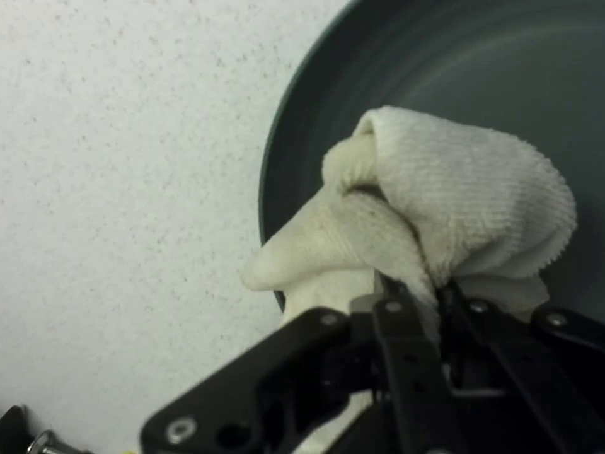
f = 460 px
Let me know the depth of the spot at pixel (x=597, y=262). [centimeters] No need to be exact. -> Maybe 20 centimeters.
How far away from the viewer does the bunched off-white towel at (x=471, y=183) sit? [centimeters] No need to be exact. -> 13 centimeters, roughly.
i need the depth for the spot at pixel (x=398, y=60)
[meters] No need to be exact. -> About 0.20 meters.
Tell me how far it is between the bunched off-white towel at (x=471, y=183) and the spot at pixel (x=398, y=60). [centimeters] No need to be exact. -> roughly 9 centimeters
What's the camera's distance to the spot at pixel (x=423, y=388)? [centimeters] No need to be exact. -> Depth: 9 centimeters.
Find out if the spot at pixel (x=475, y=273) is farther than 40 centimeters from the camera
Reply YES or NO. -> NO
